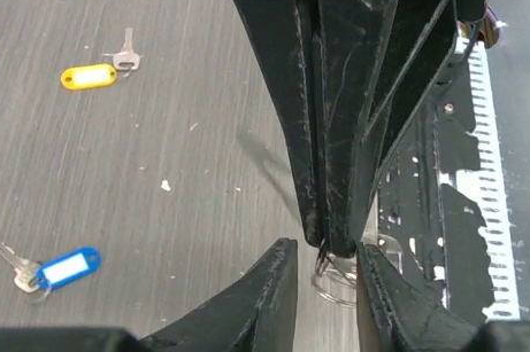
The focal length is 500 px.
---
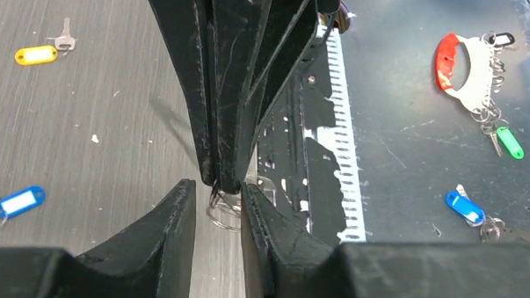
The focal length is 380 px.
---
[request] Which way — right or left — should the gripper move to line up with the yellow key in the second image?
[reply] left
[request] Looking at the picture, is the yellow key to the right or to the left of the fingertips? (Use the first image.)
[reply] left
